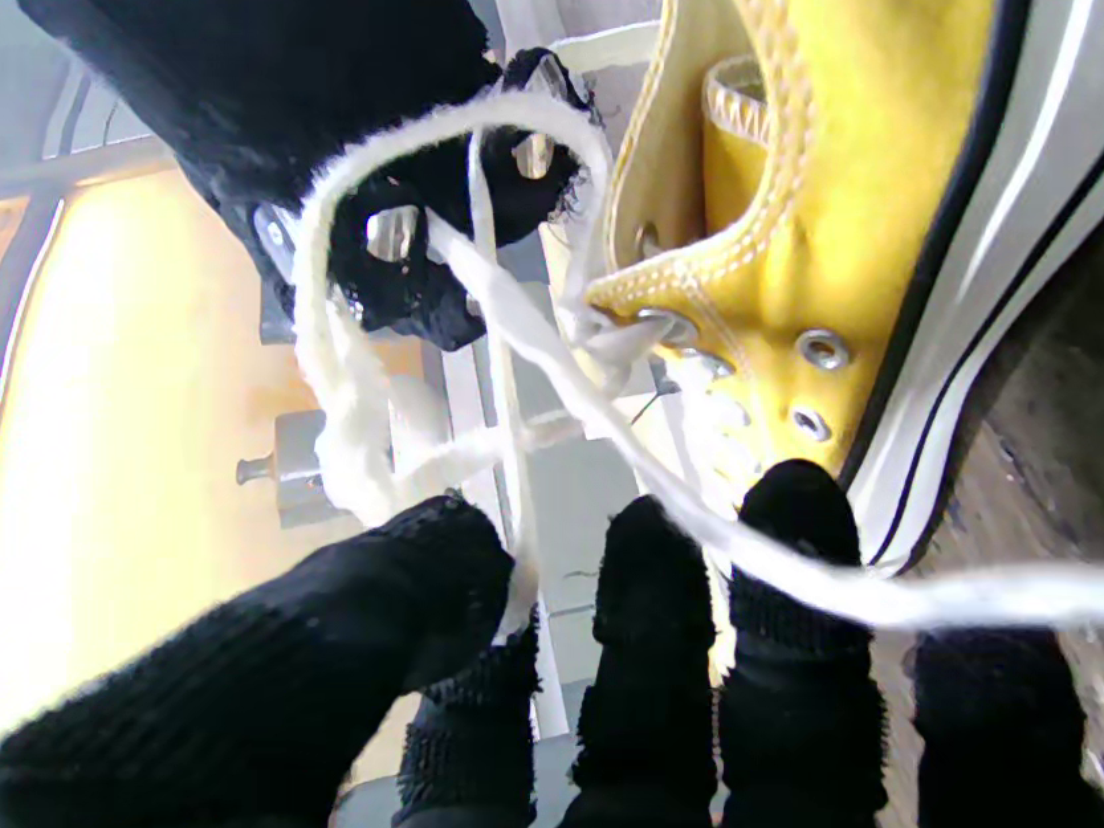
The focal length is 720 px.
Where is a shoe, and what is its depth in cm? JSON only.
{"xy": [904, 121], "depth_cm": 8.0}
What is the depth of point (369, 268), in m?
0.181
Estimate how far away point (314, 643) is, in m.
0.066
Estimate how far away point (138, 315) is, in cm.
57.8
